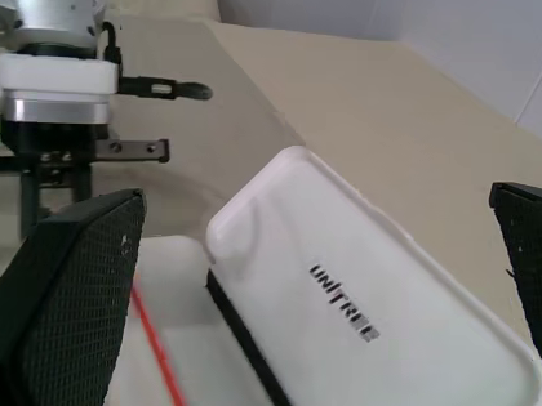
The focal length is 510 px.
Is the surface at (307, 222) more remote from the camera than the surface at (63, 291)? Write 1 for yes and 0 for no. 1
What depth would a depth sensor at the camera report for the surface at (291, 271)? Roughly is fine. 27 centimeters.
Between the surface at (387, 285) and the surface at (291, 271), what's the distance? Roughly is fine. 5 centimeters.
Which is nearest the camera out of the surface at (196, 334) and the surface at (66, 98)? The surface at (66, 98).
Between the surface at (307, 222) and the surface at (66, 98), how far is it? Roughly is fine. 14 centimeters.
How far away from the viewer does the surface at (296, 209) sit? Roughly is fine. 28 centimeters.
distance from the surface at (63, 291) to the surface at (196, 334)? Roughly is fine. 24 centimeters.
